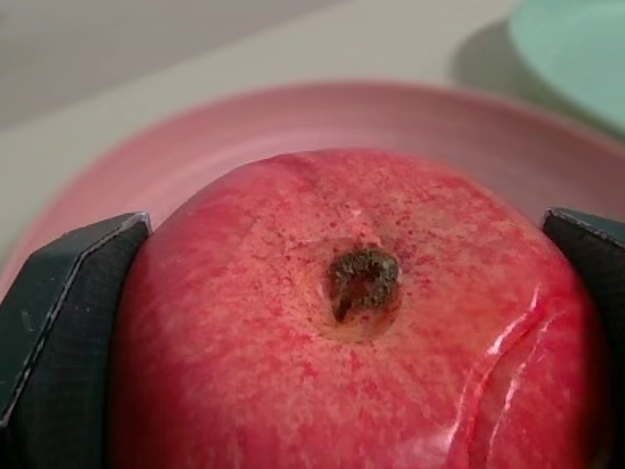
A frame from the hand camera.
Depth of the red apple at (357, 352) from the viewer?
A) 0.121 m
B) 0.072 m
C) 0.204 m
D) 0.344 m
B
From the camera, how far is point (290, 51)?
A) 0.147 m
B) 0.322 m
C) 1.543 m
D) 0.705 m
B
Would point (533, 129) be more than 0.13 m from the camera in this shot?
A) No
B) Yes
B
